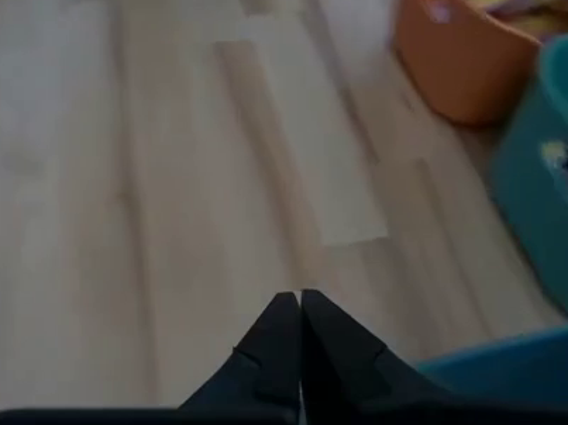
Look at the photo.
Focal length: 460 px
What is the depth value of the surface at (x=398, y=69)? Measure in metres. 0.343 metres
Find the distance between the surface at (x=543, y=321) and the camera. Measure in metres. 0.245 metres
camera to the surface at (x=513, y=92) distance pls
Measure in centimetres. 28.1 centimetres
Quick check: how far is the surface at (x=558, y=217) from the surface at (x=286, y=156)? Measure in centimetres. 14.5 centimetres
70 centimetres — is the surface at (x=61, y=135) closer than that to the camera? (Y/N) Y
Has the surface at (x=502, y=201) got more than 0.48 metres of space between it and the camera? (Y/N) N
